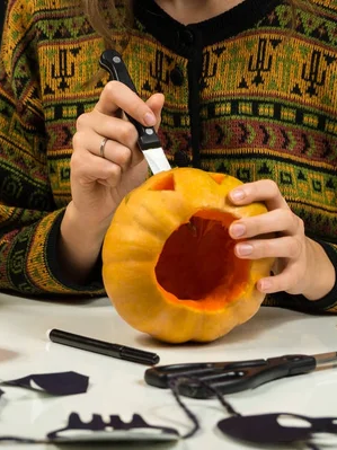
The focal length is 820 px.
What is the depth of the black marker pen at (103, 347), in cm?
87.6
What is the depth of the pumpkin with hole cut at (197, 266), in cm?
90.8
